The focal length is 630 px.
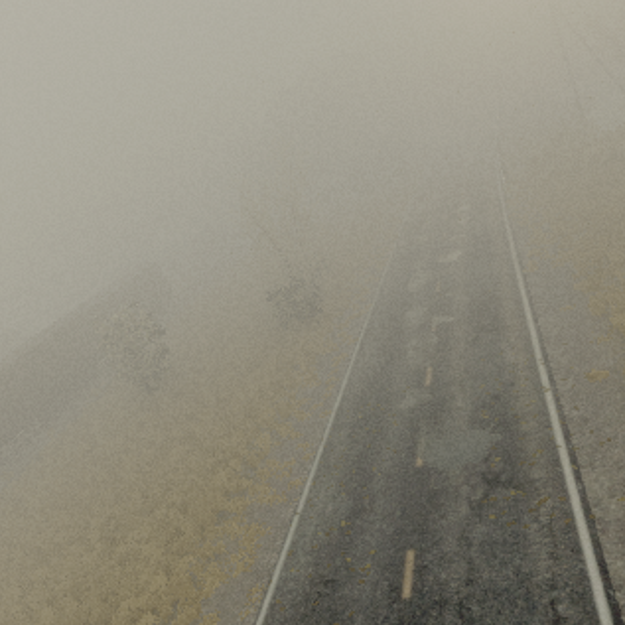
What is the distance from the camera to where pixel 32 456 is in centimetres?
3358

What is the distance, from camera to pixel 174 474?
2442cm

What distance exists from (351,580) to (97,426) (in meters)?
23.0

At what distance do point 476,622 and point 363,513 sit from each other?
4.98 m

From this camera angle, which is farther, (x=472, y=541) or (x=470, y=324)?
(x=470, y=324)

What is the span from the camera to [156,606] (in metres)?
17.3

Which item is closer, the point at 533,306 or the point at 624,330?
the point at 624,330

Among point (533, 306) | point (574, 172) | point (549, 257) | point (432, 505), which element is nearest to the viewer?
point (432, 505)

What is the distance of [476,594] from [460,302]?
17.9m

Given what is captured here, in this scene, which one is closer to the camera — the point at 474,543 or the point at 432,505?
the point at 474,543

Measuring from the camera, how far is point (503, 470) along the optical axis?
1742 cm

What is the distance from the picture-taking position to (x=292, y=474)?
21.6 m

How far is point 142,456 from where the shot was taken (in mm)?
27224

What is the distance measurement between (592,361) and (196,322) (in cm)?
3355

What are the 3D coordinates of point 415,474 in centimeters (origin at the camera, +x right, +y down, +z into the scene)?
(272, 460, 1855)

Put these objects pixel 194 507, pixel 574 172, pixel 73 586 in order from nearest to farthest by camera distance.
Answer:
pixel 73 586, pixel 194 507, pixel 574 172

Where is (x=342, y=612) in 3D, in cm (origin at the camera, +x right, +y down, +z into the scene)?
(57, 678, 1443)

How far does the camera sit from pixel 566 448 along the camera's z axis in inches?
691
